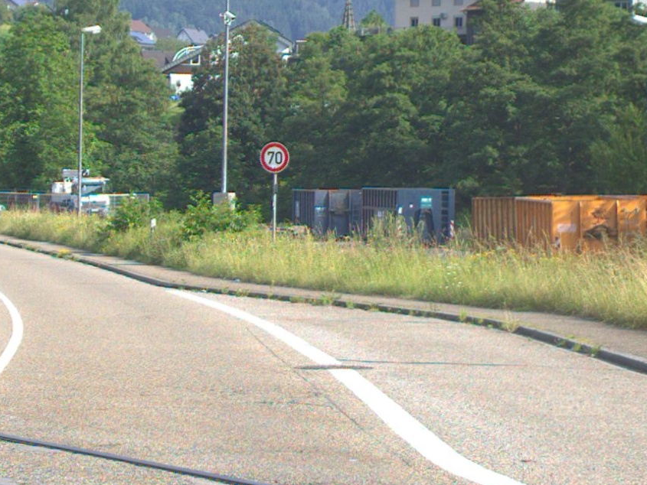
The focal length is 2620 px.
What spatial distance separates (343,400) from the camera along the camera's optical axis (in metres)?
20.9

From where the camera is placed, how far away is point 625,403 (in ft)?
68.7

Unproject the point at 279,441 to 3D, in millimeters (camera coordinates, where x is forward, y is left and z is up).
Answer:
(16972, 285, -1280)

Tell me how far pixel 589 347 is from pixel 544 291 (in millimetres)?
9086

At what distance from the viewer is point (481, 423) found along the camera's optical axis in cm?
1867

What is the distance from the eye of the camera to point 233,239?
6174cm

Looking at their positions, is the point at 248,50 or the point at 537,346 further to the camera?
the point at 248,50

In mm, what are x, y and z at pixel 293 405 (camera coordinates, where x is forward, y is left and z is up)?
(20432, 232, -1257)

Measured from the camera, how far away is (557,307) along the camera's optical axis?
37286 mm

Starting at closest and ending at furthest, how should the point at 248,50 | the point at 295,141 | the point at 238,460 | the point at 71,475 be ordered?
the point at 71,475, the point at 238,460, the point at 295,141, the point at 248,50

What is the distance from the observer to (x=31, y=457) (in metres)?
15.6

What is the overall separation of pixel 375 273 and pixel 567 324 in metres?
12.6

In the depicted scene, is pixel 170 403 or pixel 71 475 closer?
pixel 71 475

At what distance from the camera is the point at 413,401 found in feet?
68.3

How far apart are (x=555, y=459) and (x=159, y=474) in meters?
2.62

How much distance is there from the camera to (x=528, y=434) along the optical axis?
17.8 meters

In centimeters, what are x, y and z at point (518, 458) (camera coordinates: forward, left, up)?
(1589, -118, -130)

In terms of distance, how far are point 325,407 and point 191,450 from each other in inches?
148

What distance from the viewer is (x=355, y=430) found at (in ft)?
59.0

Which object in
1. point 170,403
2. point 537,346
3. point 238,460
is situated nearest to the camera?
point 238,460

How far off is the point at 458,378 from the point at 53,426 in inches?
261

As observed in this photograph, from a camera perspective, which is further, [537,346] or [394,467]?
[537,346]

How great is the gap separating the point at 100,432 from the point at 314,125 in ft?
115
